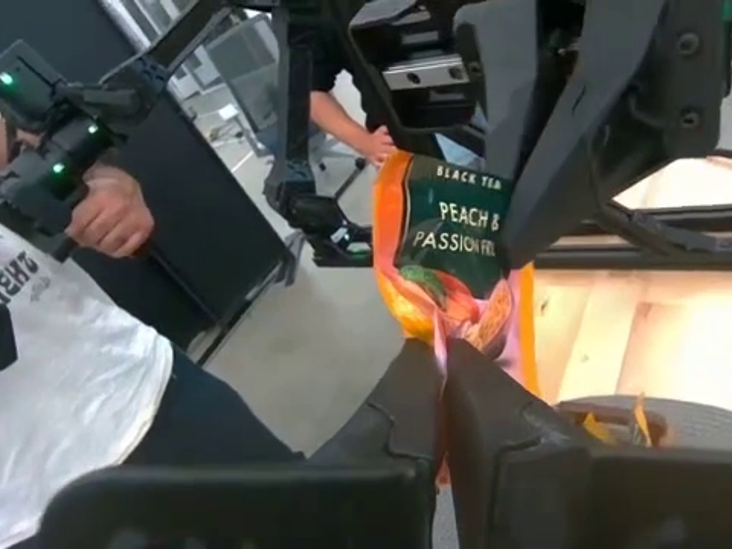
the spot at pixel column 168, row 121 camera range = 7 feet
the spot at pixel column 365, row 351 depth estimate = 6 feet
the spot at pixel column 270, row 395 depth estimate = 6 feet
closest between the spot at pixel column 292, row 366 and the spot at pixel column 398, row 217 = The spot at pixel column 398, row 217
